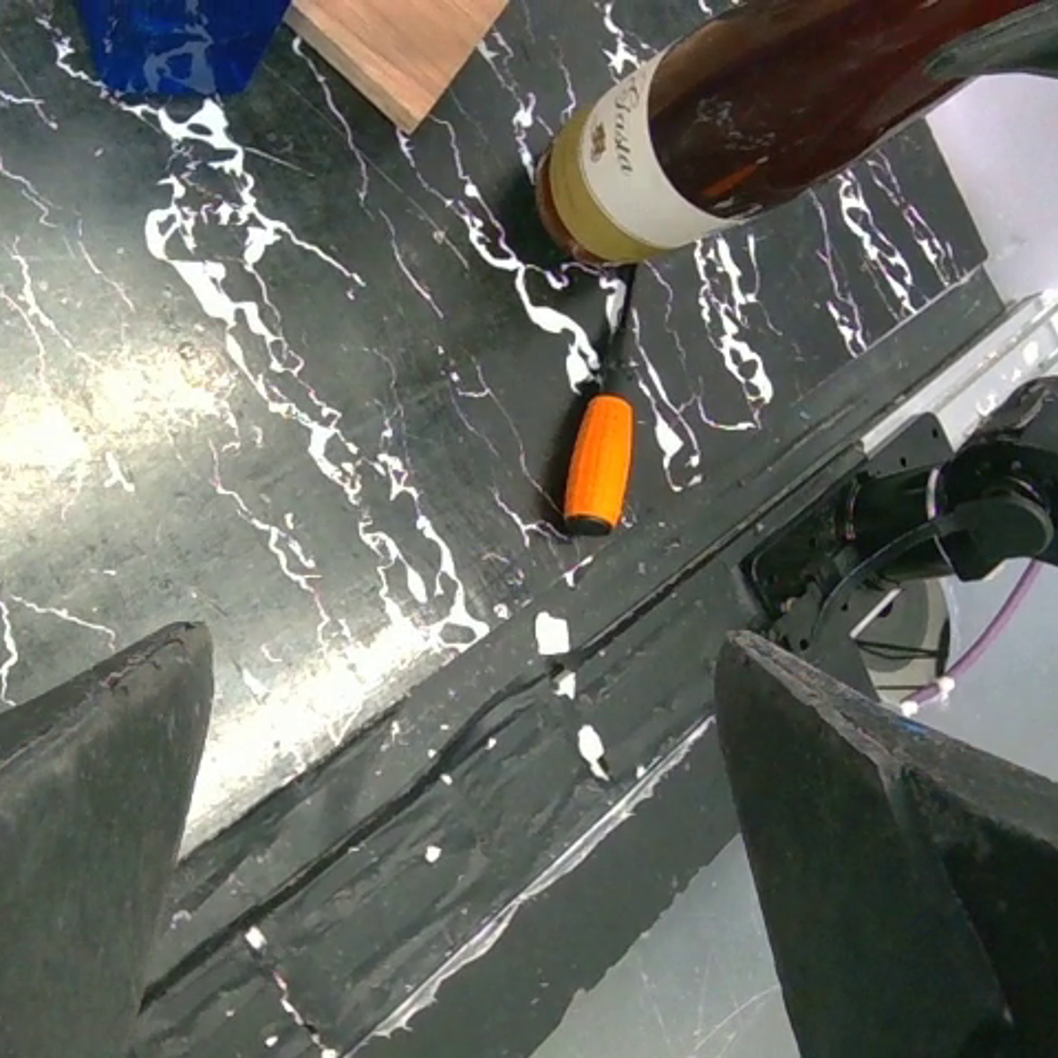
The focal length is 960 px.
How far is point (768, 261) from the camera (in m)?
0.55
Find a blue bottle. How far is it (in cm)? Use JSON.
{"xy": [170, 45], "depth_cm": 34.9}
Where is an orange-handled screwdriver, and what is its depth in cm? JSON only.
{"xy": [605, 439], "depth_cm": 43.9}
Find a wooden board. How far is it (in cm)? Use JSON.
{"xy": [397, 45], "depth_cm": 42.3}
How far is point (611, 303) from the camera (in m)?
0.48
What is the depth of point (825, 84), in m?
0.31
